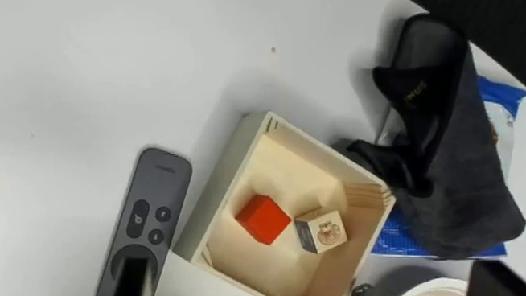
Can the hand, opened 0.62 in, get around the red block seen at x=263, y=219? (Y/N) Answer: N
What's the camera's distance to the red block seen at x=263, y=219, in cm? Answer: 48.3
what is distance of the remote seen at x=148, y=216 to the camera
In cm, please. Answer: 48.6
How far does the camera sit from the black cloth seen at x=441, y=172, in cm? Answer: 49.1
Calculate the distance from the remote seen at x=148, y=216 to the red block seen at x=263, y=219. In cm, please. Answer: 9.4
